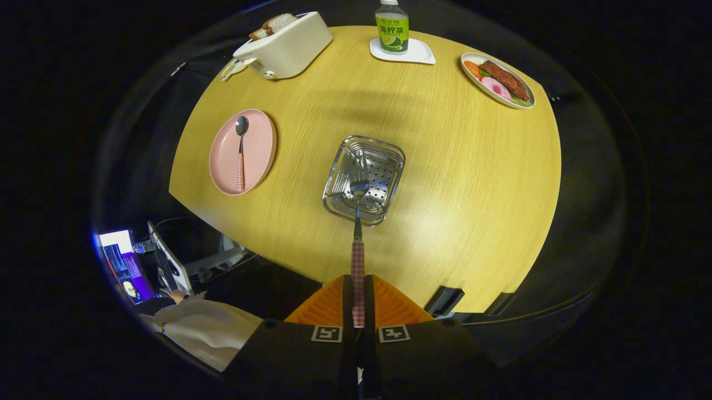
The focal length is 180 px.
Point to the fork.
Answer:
(358, 244)

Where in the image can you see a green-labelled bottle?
[391, 28]

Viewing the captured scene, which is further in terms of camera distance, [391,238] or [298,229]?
[298,229]

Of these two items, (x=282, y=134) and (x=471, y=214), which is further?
(x=282, y=134)

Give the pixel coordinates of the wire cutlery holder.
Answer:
(364, 178)

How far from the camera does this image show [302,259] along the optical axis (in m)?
0.335

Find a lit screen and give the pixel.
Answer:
[125, 264]

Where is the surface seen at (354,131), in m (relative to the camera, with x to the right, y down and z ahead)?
(-0.010, -0.152, 0.292)

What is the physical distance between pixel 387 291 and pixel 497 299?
38.9cm

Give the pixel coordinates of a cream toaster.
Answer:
(286, 46)

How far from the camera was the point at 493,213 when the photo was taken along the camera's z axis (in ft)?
0.879

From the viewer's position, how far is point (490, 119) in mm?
246

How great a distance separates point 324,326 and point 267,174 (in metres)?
0.341

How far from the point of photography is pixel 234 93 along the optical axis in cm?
32.6

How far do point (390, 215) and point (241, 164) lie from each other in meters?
0.335

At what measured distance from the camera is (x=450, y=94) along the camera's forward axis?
253 mm

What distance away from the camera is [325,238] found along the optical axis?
322 mm

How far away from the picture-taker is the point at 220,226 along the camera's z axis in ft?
1.204

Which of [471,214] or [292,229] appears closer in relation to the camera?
[471,214]

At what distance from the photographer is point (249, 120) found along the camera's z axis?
1.025 feet

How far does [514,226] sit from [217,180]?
65.5 centimetres

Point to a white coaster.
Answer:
[417, 55]

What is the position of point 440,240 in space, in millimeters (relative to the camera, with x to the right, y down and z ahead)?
(138, 65, 289)
